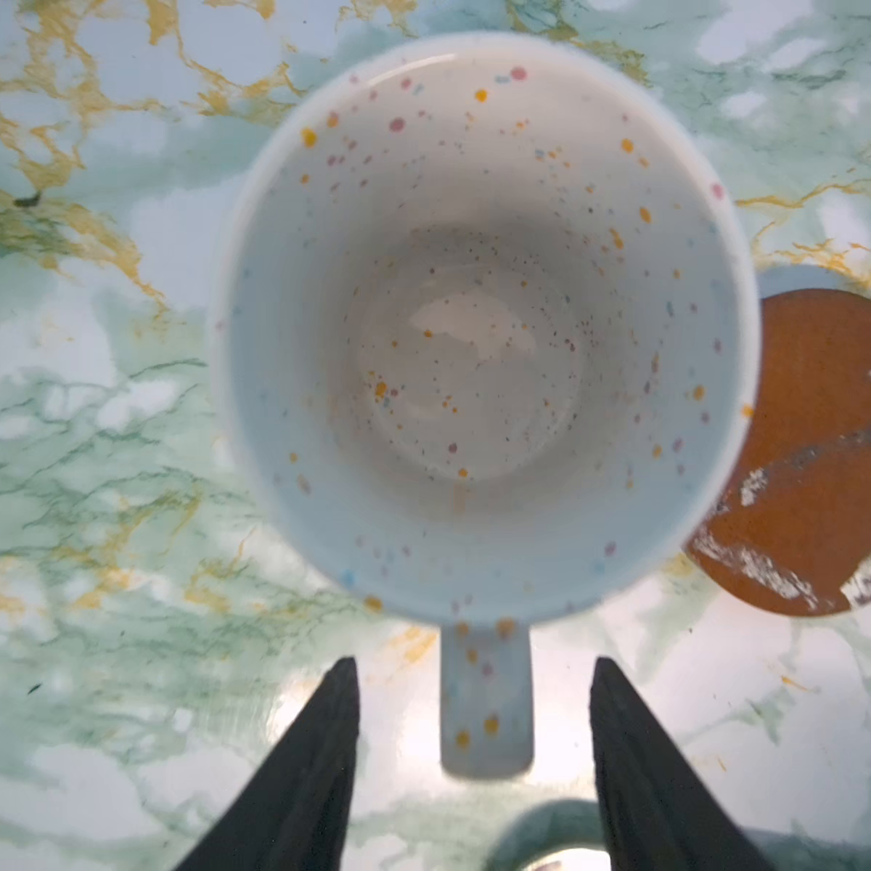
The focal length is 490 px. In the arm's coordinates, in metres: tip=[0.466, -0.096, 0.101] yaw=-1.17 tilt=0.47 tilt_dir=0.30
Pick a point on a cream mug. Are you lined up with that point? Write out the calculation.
Cream mug: pixel (480, 332)
Where the gripper would land: (468, 686)
Offset right in the image ~ 0.008 m
Offset up in the image ~ 0.074 m
Image right, in the arm's axes = (cos(yaw), sin(yaw)) = (cos(-1.17), sin(-1.17)) = (0.390, -0.921)
Image up, in the arm's axes = (-sin(yaw), cos(yaw)) = (0.921, 0.390)
Move = offset right * image right + offset up * image up = 0.008 * (0.390, -0.921) + 0.074 * (0.921, 0.390) = (0.071, 0.021) m
New position = tip + move = (0.466, -0.096) + (0.071, 0.021) = (0.537, -0.075) m
Distance to move = sqrt(0.071**2 + 0.021**2) = 0.074 m
Lined up (within 0.02 m)? 0.074 >= 0.02, so no
